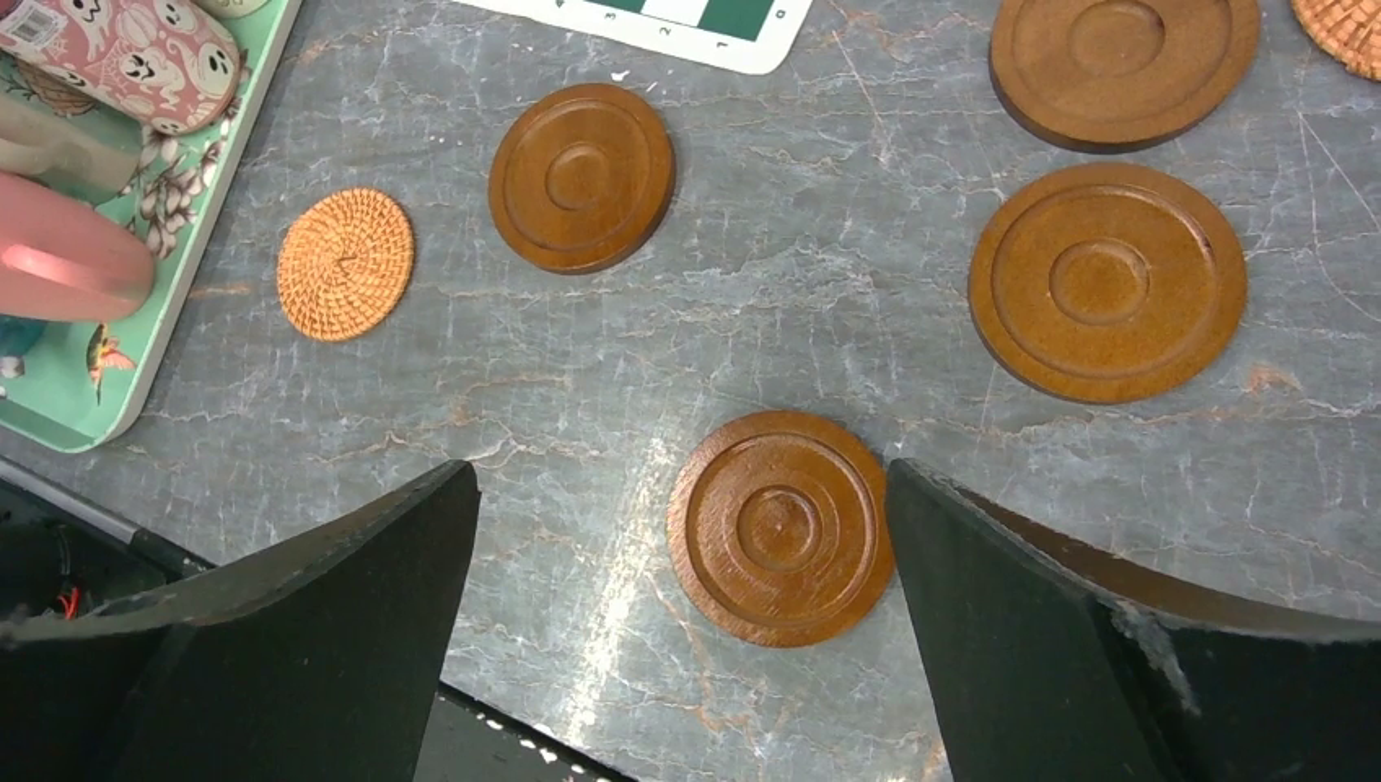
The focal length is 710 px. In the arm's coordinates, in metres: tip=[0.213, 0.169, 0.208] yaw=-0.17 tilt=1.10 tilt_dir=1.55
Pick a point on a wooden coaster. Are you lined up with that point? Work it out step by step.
Wooden coaster: pixel (782, 527)
Where the gripper would land if lowered vertically: (797, 507)
Error right in the picture ≈ -0.009 m
Error up in the picture ≈ -0.009 m
Picture right, in the arm's axes = (cos(yaw), sin(yaw)) = (cos(-0.17), sin(-0.17)) = (0.986, -0.169)
Picture up, in the arm's axes = (-sin(yaw), cos(yaw)) = (0.169, 0.986)
Move = error right × picture right + error up × picture up = -0.009 × (0.986, -0.169) + (-0.009) × (0.169, 0.986) = (-0.010, -0.007) m
Target = tip + move = (0.213, 0.169) + (-0.010, -0.007) = (0.203, 0.162) m
Length of the move = √((-0.010)² + (-0.007)²) = 0.012 m
Lined up (within 0.02 m)? 0.012 < 0.02, so yes
